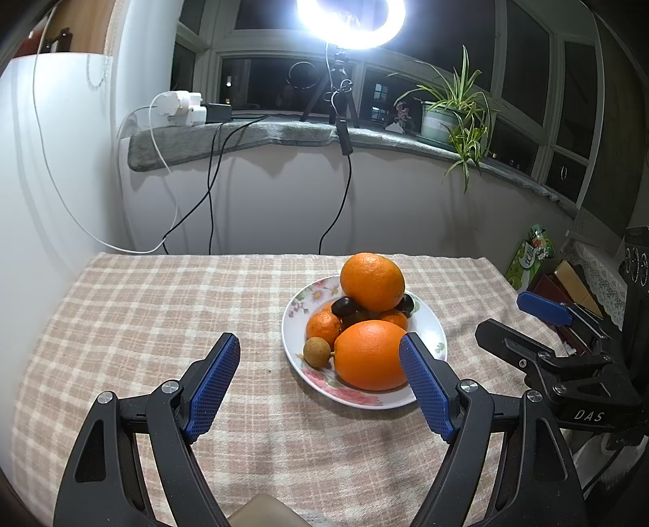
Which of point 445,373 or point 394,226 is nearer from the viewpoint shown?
point 445,373

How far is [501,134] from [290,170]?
155.1 centimetres

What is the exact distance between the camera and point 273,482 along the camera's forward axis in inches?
5.49

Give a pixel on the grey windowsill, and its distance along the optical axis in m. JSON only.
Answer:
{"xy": [243, 137], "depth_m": 0.402}

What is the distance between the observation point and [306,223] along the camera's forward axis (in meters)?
0.538

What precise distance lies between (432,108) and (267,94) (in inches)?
34.71

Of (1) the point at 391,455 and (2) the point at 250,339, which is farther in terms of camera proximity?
(2) the point at 250,339

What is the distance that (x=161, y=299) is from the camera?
0.282 metres

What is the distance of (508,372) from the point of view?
0.234m

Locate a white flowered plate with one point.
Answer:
(432, 345)

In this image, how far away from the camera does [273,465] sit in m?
0.152

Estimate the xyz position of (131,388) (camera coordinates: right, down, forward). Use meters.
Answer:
(-0.189, 0.119, 0.176)

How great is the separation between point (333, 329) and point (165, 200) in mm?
452

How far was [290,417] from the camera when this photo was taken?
0.190m

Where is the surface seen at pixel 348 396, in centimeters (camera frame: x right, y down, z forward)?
(2.4, 10.6, 18.9)

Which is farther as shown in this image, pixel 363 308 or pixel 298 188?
pixel 298 188

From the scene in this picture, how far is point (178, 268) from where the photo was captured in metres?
0.334

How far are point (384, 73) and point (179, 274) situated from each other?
1.233 metres

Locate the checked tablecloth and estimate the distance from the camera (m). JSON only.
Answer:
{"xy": [162, 307], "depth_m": 0.270}

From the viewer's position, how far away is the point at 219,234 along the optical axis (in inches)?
20.48
